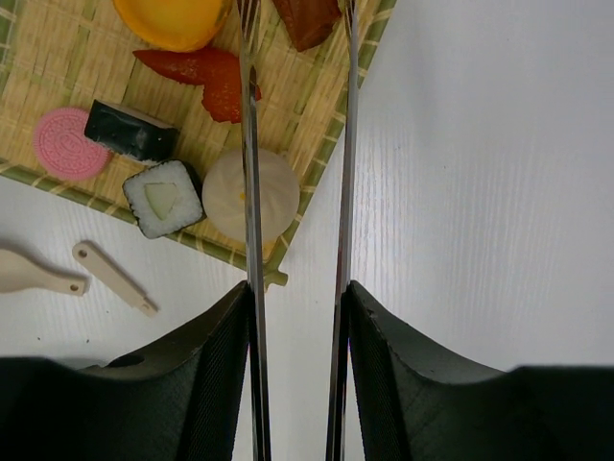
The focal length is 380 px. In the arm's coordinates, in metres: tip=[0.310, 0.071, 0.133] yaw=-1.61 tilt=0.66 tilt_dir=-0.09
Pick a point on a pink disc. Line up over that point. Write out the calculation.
Pink disc: pixel (71, 157)
Spot straight below the gripper: (292, 231)
Error right in the picture ≈ -0.138 m
Error up in the picture ≈ 0.047 m
Picture right, in the arm's axes = (cos(yaw), sin(yaw)) = (cos(-1.61), sin(-1.61)) = (-0.039, -0.999)
Picture up, in the arm's axes = (-sin(yaw), cos(yaw)) = (0.999, -0.039)
Move = error right × picture right + error up × picture up = -0.138 × (-0.039, -0.999) + 0.047 × (0.999, -0.039) = (0.052, 0.136) m
Target = tip + move = (0.310, 0.071) + (0.052, 0.136) = (0.362, 0.207) m
Length of the move = √(0.052² + 0.136²) = 0.146 m
Lined up already (within 0.02 m)? 0.146 ≥ 0.02, so no
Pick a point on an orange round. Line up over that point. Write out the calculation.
Orange round: pixel (174, 24)
Spot straight below the gripper: (292, 231)
Error right in the picture ≈ -0.066 m
Error up in the picture ≈ 0.120 m
Picture right, in the arm's axes = (cos(yaw), sin(yaw)) = (cos(-1.61), sin(-1.61)) = (-0.039, -0.999)
Picture up, in the arm's axes = (-sin(yaw), cos(yaw)) = (0.999, -0.039)
Move = error right × picture right + error up × picture up = -0.066 × (-0.039, -0.999) + 0.120 × (0.999, -0.039) = (0.122, 0.061) m
Target = tip + move = (0.310, 0.071) + (0.122, 0.061) = (0.432, 0.132) m
Length of the move = √(0.122² + 0.061²) = 0.136 m
Lined up already (within 0.02 m)? 0.136 ≥ 0.02, so no
